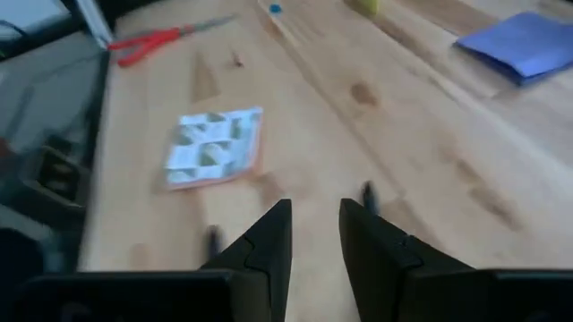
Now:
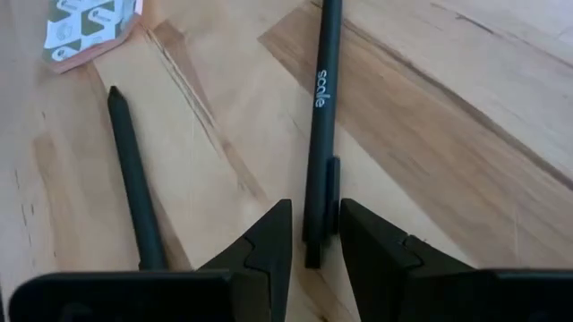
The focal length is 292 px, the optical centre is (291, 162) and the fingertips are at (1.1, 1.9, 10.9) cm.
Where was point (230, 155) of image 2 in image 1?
out of view
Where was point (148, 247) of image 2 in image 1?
out of view
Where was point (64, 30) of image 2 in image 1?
[183, 156]
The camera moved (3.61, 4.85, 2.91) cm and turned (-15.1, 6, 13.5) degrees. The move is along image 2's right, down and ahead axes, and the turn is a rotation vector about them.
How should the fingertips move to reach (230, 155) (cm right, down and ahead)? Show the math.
Match in image 1: out of view, so can't triangulate
Depth ~ 13.8 cm
Right of the camera = (x - centre x) * depth / focal length = (230 - 291) * 13.8 / 292 = -2.9 cm
Down from the camera = (y - centre y) * depth / focal length = (155 - 162) * 13.8 / 292 = -0.3 cm
From the fingertips = (right, down, depth) - fingertips = (-2.9, -0.3, 13.8) - (1.1, 1.9, 10.9) = (-4.0, -2.2, 2.9) cm
Between the fingers? no
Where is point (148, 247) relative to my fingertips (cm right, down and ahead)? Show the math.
Match in image 1: out of view, so can't triangulate
Depth ~ 12.6 cm
Right of the camera = (x - centre x) * depth / focal length = (148 - 291) * 12.6 / 292 = -6.2 cm
Down from the camera = (y - centre y) * depth / focal length = (247 - 162) * 12.6 / 292 = 3.7 cm
From the fingertips = (right, down, depth) - fingertips = (-6.2, 3.7, 12.6) - (1.1, 1.9, 10.9) = (-7.3, 1.8, 1.7) cm
Between the fingers? no
